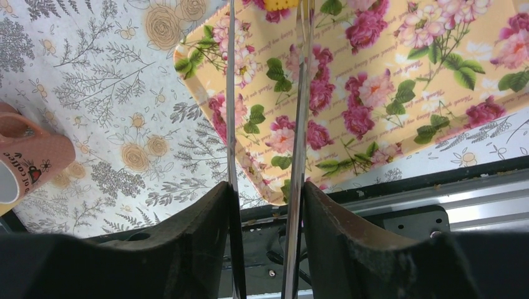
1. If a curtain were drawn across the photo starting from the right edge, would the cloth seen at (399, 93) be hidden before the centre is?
Yes
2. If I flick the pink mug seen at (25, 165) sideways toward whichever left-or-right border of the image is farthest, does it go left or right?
Right
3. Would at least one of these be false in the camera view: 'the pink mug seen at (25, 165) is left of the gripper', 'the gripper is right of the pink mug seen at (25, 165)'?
No
